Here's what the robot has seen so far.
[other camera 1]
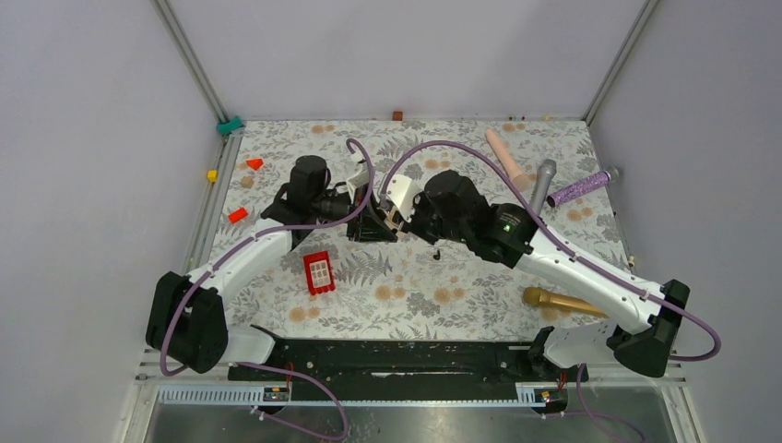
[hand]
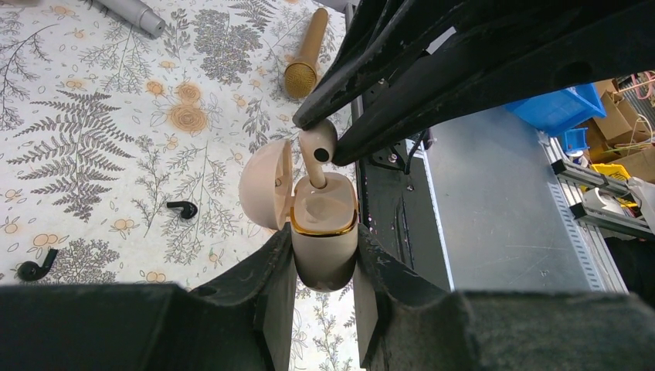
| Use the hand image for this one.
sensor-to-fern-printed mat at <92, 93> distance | 37.1 cm |
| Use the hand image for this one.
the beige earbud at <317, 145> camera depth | 11.9 cm |
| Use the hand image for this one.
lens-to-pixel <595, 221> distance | 70.2 cm |
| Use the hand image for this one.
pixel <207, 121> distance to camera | 41.9 cm |
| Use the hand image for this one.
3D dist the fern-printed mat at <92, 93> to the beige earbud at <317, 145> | 37.6 cm |
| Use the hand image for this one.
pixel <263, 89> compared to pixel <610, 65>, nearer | Pixel <610, 65> |
